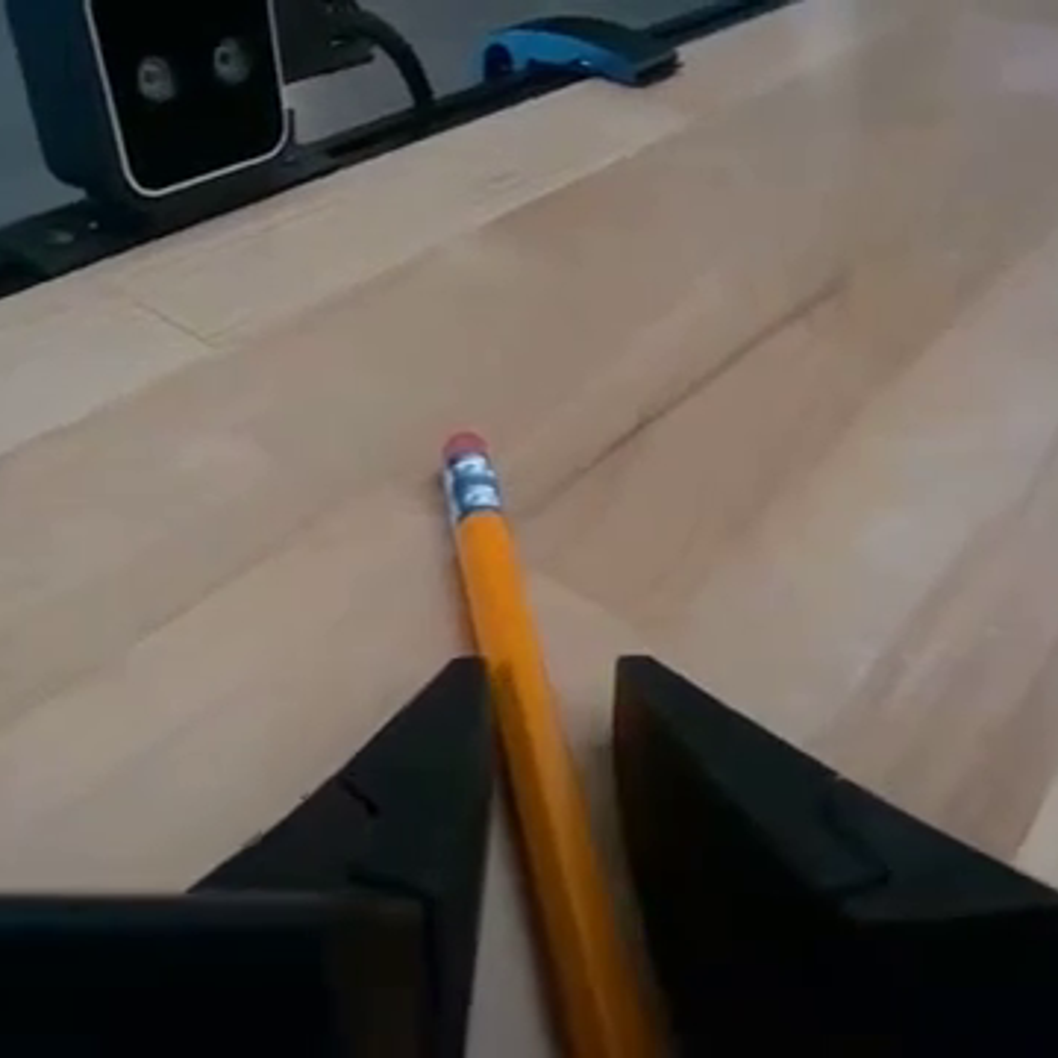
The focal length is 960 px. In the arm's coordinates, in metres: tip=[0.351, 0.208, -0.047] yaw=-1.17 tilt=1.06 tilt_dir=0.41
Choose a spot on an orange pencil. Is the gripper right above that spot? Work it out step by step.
Orange pencil: pixel (524, 692)
Spot straight below the gripper: (545, 697)
Gap right in the picture ≈ -0.003 m
Gap up in the picture ≈ -0.002 m
Picture right, in the arm's axes = (cos(yaw), sin(yaw)) = (cos(-1.17), sin(-1.17)) = (0.390, -0.921)
Picture up, in the arm's axes = (-sin(yaw), cos(yaw)) = (0.921, 0.390)
Move = gap right * picture right + gap up * picture up = -0.003 * (0.390, -0.921) + (-0.002) * (0.921, 0.390) = (-0.003, 0.002) m
Goal = tip + move = (0.351, 0.208) + (-0.003, 0.002) = (0.348, 0.210) m
Distance to move = sqrt((-0.003)^2 + 0.002^2) = 0.004 m
Lined up (within 0.02 m)? 0.004 < 0.02, so yes
